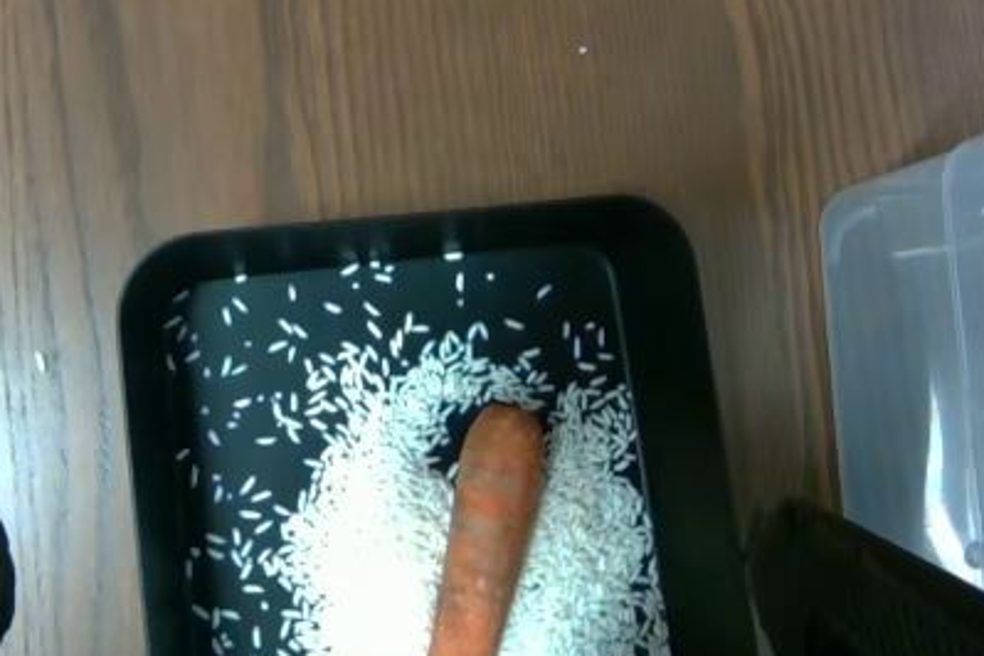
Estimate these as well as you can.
Along the tool axis, the dark serving tray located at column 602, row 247 sits beyond the tool tip by 201 mm.
Straight-line range from the fingertips to the carrot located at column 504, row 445: 176 mm.
Measured sideways from the fingers, the position of the dark serving tray is 85 mm right.
